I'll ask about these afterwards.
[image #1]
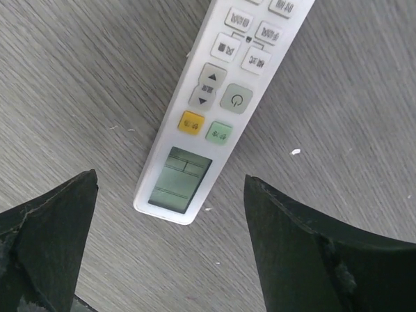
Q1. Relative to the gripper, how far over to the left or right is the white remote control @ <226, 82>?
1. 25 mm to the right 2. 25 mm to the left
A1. 1.

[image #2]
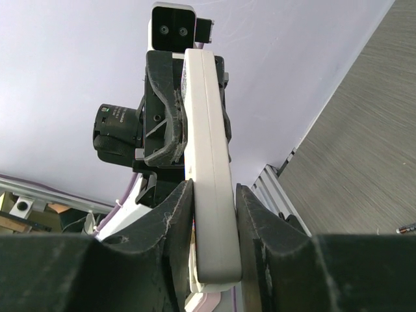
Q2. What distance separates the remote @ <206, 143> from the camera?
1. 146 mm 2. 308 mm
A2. 1.

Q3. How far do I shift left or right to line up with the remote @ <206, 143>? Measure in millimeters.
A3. 4 mm to the left

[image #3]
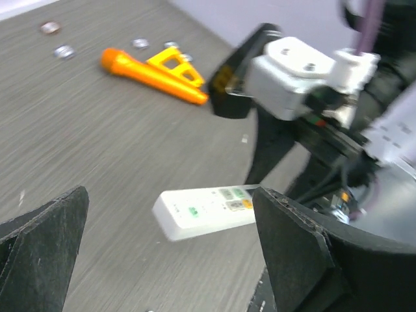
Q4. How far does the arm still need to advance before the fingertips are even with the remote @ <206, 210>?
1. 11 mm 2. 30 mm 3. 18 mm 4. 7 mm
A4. 2.

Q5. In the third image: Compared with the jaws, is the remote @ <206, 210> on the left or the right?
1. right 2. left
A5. 1.

